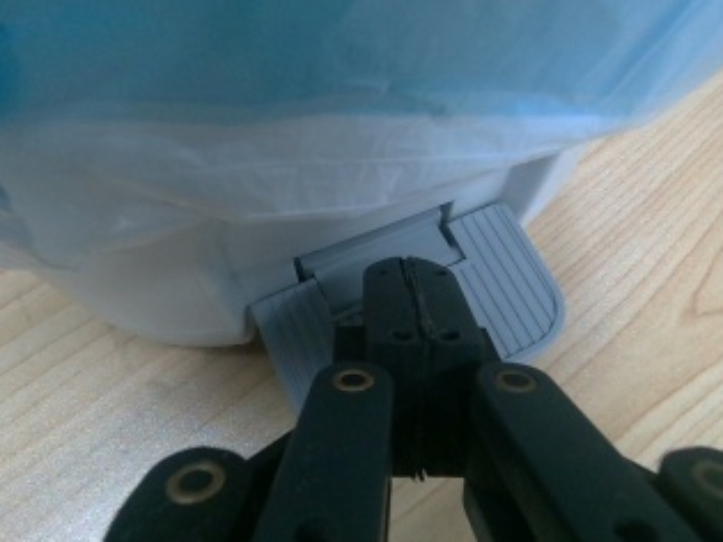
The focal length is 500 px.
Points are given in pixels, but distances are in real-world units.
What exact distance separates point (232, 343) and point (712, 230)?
14.6cm

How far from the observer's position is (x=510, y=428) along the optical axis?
6.1cm

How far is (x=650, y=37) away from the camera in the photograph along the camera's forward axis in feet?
0.18

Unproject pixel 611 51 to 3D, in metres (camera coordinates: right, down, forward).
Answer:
(0.028, -0.024, 0.055)

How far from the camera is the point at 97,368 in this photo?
133 millimetres

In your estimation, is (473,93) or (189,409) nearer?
(473,93)

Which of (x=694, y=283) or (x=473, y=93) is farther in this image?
(x=694, y=283)

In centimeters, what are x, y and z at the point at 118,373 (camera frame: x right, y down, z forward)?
(-6.6, 2.8, 13.3)

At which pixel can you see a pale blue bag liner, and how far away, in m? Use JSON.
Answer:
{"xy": [327, 125], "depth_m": 0.054}

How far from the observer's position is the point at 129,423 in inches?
5.00

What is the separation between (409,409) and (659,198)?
12.6 centimetres

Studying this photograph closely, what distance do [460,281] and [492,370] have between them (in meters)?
0.03

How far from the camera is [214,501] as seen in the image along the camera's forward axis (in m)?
0.05

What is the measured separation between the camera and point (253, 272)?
0.09 meters

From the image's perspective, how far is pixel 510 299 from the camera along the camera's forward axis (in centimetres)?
9.8

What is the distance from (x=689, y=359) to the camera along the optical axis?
135mm

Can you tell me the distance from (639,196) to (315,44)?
0.15 metres

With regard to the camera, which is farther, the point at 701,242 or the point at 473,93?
the point at 701,242
